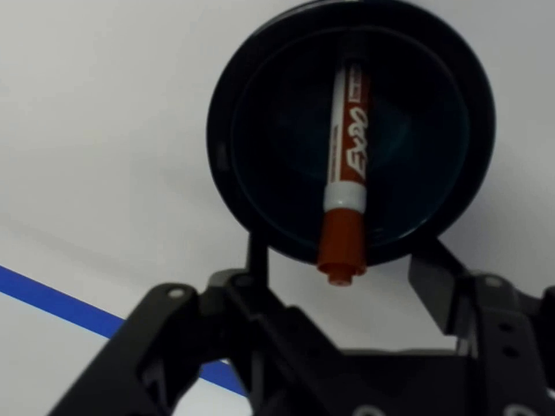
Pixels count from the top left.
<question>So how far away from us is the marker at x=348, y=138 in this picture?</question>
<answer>Roughly 17.9 cm.</answer>
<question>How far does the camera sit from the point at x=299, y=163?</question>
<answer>Roughly 22.5 cm.</answer>
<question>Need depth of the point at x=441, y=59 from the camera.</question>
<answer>Roughly 14.5 cm.</answer>
